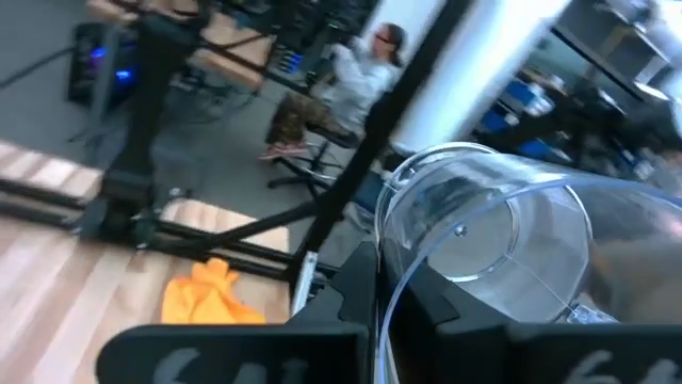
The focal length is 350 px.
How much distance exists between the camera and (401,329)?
0.080m

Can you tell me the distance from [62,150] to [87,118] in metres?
0.398

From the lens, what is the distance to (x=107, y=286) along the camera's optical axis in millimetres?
583

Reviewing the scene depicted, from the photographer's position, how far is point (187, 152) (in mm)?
2340

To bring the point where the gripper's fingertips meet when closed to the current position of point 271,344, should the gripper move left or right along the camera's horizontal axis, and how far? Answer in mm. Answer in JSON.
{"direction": "left", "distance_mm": 18}

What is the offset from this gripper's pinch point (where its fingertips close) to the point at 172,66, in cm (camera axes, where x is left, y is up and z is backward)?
(26.9, 21.2, -40.5)

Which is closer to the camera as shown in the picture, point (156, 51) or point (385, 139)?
point (156, 51)

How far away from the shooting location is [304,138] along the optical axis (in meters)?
2.771

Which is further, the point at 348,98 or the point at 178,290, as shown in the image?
the point at 348,98

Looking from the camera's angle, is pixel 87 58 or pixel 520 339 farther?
pixel 87 58

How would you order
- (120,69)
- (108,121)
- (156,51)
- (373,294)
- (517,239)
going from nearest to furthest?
(373,294), (517,239), (156,51), (120,69), (108,121)

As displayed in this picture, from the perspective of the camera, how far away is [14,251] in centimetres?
55.3

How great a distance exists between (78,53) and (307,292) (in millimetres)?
2264

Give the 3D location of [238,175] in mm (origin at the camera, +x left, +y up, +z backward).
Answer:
(748, 141, -2432)

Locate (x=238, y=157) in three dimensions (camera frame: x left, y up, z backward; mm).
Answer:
(803, 288, -2609)

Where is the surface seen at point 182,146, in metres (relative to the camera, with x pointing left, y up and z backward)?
(1.107, 0.334, -2.355)

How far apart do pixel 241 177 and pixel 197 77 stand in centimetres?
109.0

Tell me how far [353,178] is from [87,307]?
486mm

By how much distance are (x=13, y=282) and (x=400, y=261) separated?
683 mm

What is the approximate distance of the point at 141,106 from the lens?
0.535m

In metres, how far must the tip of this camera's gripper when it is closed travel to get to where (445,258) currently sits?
0.058

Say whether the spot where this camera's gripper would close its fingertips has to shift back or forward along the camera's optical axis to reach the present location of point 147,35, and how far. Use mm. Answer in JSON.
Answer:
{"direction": "forward", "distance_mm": 374}

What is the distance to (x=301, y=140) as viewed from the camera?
2754mm

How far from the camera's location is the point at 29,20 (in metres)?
2.685

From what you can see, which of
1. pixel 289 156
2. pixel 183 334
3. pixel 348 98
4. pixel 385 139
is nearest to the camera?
pixel 183 334

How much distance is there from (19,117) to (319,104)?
69.26 inches

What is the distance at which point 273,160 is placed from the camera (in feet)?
9.113
